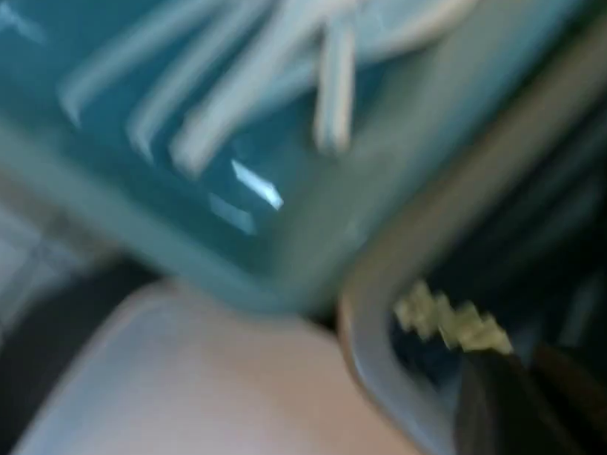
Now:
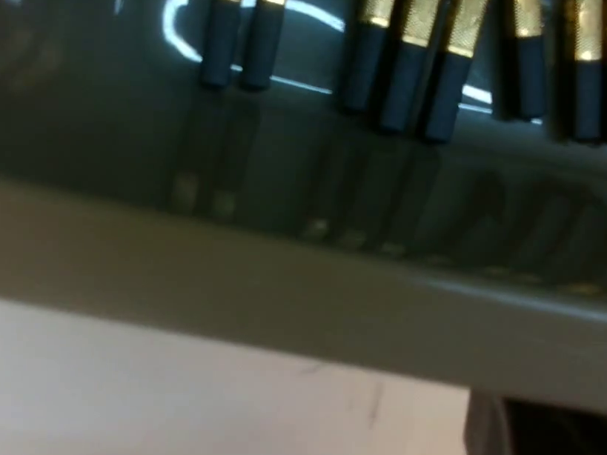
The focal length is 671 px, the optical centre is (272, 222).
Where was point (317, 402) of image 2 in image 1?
out of view
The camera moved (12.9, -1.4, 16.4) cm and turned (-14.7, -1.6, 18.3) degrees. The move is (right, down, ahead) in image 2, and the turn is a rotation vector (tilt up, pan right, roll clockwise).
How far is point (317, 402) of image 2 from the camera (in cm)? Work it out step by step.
Same point in image 1: out of view, so can't triangulate
Depth by eye ≈ 15.5 cm
